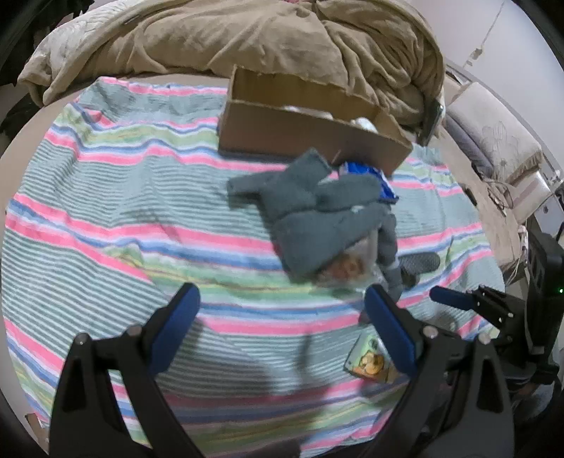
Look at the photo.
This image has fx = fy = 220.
Prompt: Locate any box and estimate the distance from the camera (mm).
Response: (x=303, y=130), 222 millimeters

Prompt: Give me the range from the camera to the spot at (x=183, y=261). (Unit: mm)
Response: about 174 millimeters

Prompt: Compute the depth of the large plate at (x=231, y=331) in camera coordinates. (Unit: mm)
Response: I can't tell, because I don't see any large plate.

Prompt: Tell me the distance from the camera to the spot at (x=289, y=110). (Unit: mm)
Response: about 195 millimeters

Prompt: At which pixel can you see any cloth, and how far away, in mm?
Response: (x=310, y=208), 190 millimeters

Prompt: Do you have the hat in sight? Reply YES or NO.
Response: NO

Prompt: Compute the norm of the vector from the small packet at (x=368, y=361) to the spot at (x=251, y=197). (Unit: mm)
Response: about 217 millimeters

